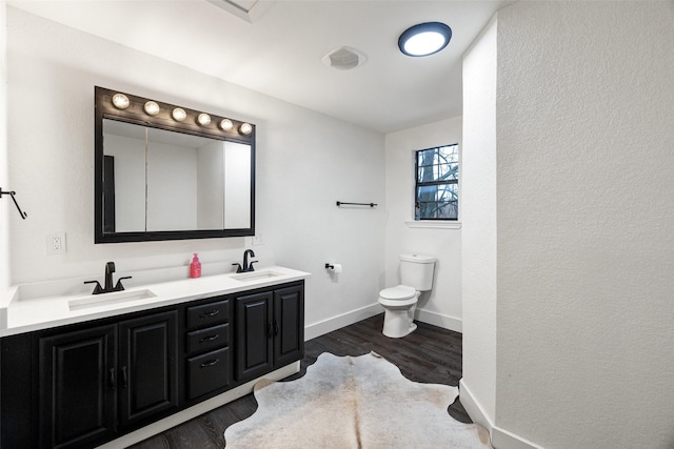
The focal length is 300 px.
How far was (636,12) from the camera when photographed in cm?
128

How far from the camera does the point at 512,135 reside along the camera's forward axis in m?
1.58

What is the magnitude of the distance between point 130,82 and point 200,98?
0.46 metres

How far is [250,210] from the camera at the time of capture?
2.56 metres

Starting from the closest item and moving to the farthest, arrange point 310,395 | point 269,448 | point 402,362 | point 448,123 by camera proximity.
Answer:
point 269,448 → point 310,395 → point 402,362 → point 448,123

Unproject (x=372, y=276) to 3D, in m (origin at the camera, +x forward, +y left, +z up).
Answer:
(3.83, -0.46, -0.67)

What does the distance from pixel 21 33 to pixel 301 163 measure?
2.01m

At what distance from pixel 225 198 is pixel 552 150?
2208 millimetres

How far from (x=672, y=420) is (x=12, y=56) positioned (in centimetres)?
365

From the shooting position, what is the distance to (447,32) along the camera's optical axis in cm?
177

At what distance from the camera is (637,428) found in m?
1.30

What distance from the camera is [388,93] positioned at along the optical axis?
2.66 m

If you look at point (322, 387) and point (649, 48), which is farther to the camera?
point (322, 387)

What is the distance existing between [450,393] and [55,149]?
3.01 meters

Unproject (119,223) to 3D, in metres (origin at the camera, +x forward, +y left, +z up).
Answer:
(1.92, 1.41, 0.01)

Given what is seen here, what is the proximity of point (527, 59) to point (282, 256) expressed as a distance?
2335 mm

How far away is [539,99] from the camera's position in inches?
59.1

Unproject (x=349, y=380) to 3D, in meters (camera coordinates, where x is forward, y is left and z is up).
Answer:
(2.32, -0.09, -1.22)

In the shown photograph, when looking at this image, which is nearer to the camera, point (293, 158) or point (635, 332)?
point (635, 332)

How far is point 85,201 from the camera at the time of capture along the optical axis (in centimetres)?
185

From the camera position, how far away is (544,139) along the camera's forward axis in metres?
1.49

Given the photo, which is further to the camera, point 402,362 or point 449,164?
point 449,164

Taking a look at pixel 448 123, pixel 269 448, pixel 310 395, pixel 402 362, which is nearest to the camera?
pixel 269 448
